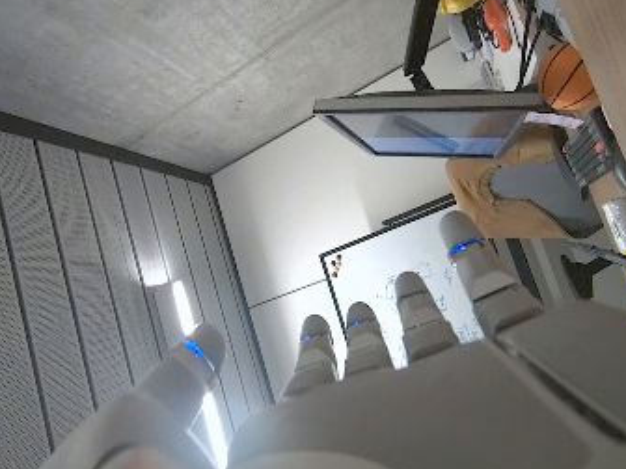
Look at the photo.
How far into the scene is pixel 8,345, counting from the camera? Roughly is fine. Reply in plain English.

The photo places pixel 8,345 at a depth of 1.2m.

What's the distance to pixel 371,159 from the camera position? Roughly is fine. Reply in plain English.

From where the picture was taken, pixel 371,159 is about 2.4m away.

checking depth order, pixel 215,267 or pixel 77,414 nearer the camera? Reply in plain English.

Of pixel 215,267 and pixel 77,414, the camera is closer to pixel 77,414.

dist pixel 215,267 to pixel 371,159? Roughly is fine. Reply in plain English.

As the crow flies, pixel 215,267 to pixel 371,159 is 1.1m.

What depth would a depth sensor at the camera report for pixel 79,375? Roughly is fine. Reply in plain English.

The photo places pixel 79,375 at a depth of 1.4m.

What distance is pixel 287,309 from the camera at? Roughly is fine. Reply in plain English.

The depth of pixel 287,309 is 2.5m.

Quick check: how far is pixel 77,414 from pixel 8,345? Roughly is fine. Reply in plain English.

A straight line from pixel 77,414 to pixel 8,345 would be 0.3m long.

Please report the distance between the lens and pixel 43,328. Roughly is fine. Reply in plain English.

Pixel 43,328 lies at roughly 1.3m from the camera.

